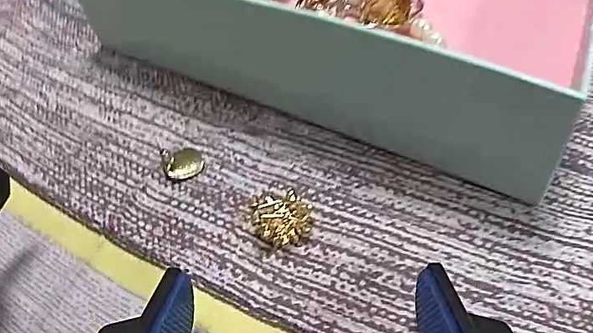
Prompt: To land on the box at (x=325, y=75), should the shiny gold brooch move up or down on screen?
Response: up

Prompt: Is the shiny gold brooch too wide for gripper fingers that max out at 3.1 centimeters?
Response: No.

